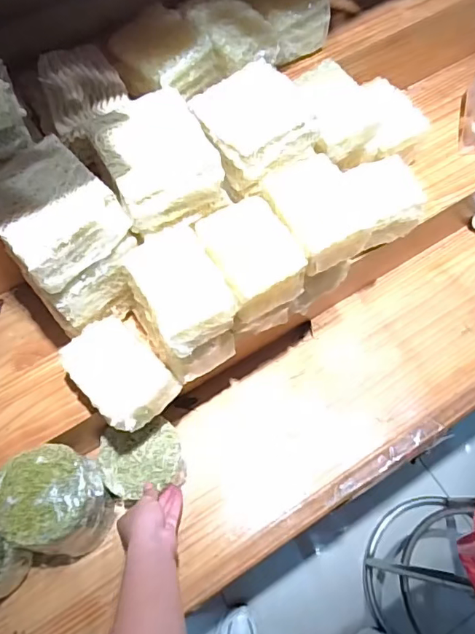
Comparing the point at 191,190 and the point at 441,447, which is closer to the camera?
the point at 191,190

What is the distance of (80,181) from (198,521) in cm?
47.8

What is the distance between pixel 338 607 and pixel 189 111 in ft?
3.845

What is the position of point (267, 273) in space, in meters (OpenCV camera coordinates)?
(0.032, -0.047, 0.540)

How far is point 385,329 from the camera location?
814mm

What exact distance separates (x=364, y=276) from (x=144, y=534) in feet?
1.790

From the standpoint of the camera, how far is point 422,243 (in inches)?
34.55

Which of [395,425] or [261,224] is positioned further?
[395,425]

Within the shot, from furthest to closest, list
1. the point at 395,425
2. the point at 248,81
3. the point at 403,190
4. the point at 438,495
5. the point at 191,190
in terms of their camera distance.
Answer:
the point at 438,495 → the point at 395,425 → the point at 403,190 → the point at 248,81 → the point at 191,190

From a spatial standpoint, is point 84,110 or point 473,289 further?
point 473,289

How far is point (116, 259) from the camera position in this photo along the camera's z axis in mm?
555

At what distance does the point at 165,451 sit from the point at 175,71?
479 mm

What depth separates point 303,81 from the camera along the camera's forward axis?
0.644 metres

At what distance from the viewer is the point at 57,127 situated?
22.15 inches

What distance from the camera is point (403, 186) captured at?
2.186ft

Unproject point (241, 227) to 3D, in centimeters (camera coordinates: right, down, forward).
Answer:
(0.5, -10.2, 56.3)

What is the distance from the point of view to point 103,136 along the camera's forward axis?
1.756 ft

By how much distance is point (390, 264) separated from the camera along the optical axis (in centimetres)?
85.9

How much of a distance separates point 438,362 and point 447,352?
2.5 cm

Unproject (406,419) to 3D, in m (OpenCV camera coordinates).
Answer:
(0.254, 0.154, 0.742)

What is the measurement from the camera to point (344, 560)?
1238 mm

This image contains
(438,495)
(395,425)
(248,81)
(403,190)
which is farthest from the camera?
(438,495)

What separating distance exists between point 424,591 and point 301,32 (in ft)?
4.208
